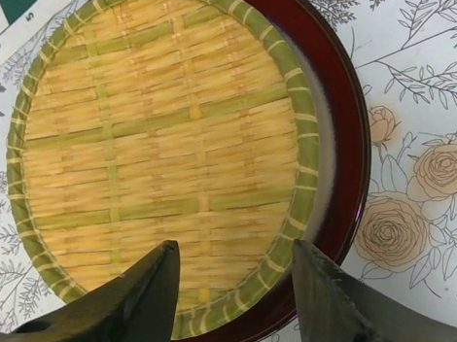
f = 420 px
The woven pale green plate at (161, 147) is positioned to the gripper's left.
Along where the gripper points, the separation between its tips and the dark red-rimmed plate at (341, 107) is 7 cm.
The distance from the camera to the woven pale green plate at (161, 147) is 22 cm.
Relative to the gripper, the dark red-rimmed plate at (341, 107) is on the right.
